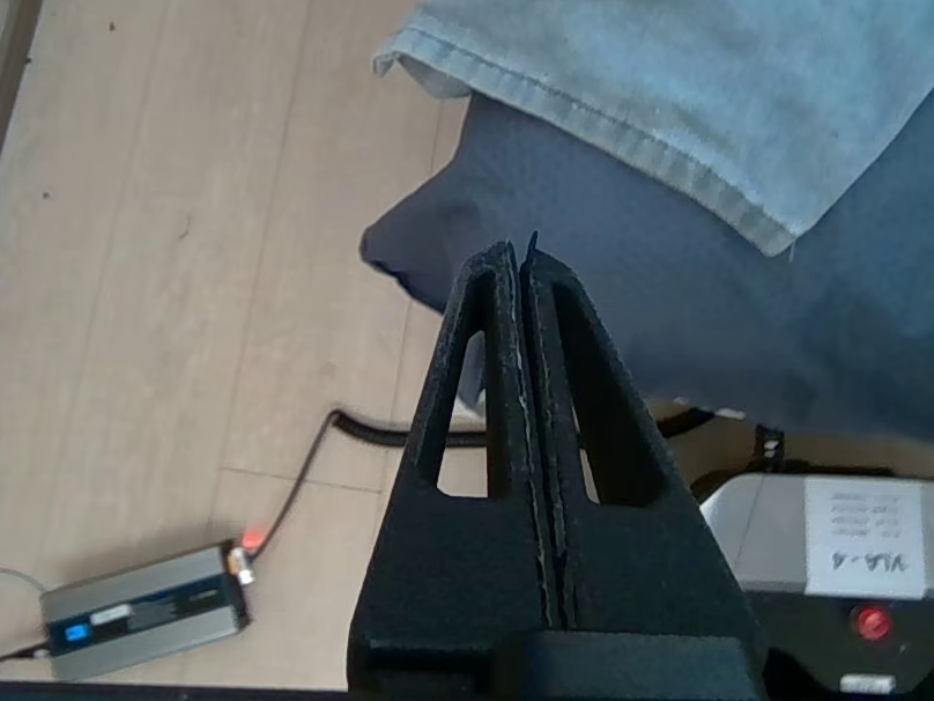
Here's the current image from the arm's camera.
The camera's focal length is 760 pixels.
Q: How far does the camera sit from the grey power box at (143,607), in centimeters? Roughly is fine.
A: 93 centimeters.
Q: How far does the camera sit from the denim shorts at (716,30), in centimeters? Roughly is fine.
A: 35 centimeters.
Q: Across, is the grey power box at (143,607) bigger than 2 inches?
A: Yes.
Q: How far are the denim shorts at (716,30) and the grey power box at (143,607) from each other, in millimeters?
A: 917 millimeters.
